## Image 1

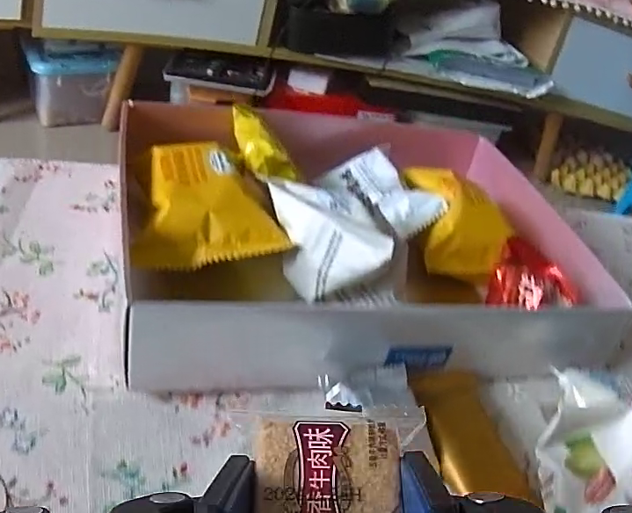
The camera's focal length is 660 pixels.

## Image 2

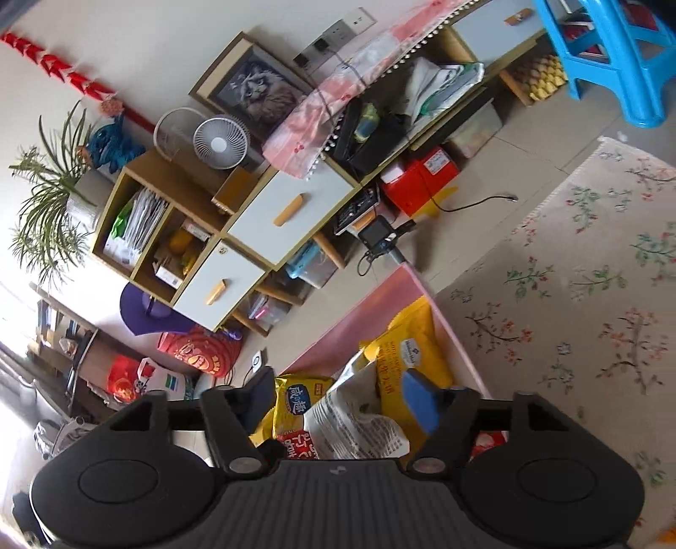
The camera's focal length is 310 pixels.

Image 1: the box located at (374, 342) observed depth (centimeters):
27
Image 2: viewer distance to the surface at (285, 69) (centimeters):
83
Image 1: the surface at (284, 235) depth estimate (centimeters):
31
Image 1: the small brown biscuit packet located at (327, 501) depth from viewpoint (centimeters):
13
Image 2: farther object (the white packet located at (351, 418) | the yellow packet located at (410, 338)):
yellow packet
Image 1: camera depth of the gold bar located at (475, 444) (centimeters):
26
